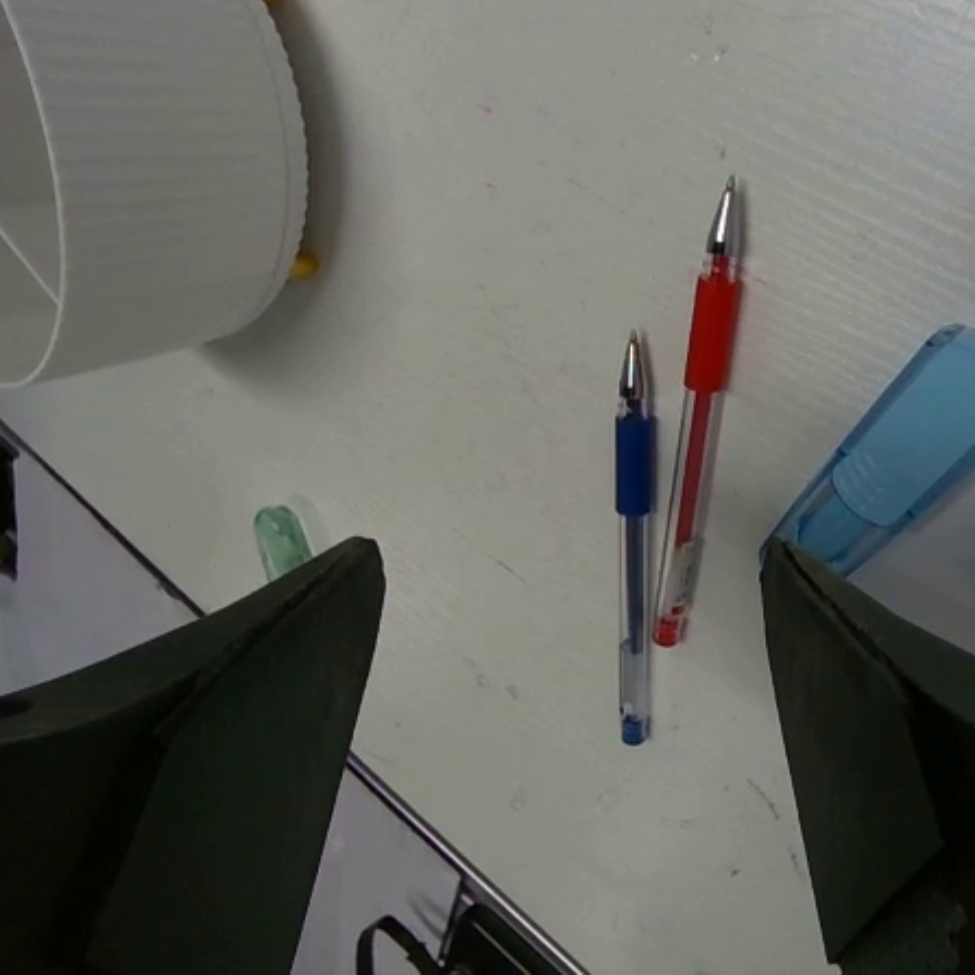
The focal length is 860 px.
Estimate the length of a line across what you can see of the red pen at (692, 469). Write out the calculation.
Real size ≈ 13.7 cm
Opposite edges: (668, 647), (733, 180)
Size in the image = √((733 - 668)² + (647 - 180)²) = 472 px
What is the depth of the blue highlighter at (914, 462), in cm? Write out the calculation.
Real size ≈ 2.5 cm
Opposite edges: (863, 419), (947, 489)
Size in the image = √((947 - 863)² + (489 - 419)²) = 109 px
Distance from the camera = focal length · real size / size in the image = 860 · 2.5 / 109 = 19.7 cm
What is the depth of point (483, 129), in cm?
25.0
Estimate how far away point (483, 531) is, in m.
0.304
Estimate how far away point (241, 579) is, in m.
0.413
